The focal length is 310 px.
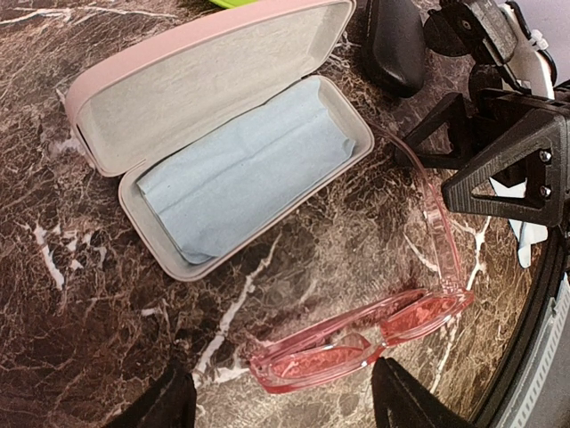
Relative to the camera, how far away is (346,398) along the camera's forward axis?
17.0 centimetres

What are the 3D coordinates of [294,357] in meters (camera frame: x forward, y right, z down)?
(0.161, 0.010, 0.080)

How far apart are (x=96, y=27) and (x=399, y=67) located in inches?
9.49

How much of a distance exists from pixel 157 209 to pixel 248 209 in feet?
0.168

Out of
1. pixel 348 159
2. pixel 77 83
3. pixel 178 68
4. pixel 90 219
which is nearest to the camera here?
pixel 77 83

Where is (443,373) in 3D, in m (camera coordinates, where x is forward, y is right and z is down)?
(0.198, 0.134, 0.126)

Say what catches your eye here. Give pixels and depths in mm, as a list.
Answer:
- black oval case (392, 45): 218 mm
- pink case (125, 192): 145 mm
- light blue cloth (240, 169): 179 mm

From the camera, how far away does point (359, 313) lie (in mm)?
187

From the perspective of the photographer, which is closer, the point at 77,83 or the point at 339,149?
the point at 77,83

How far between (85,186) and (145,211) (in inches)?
1.69

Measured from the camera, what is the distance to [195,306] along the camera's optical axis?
0.158 m

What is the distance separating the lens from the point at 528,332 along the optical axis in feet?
0.808

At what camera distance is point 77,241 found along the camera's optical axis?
144 millimetres

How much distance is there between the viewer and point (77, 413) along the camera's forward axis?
120 millimetres

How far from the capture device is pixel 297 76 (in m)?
0.192

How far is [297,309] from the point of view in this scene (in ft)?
0.574

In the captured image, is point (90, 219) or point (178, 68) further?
point (90, 219)

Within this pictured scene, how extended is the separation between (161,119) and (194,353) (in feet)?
0.417
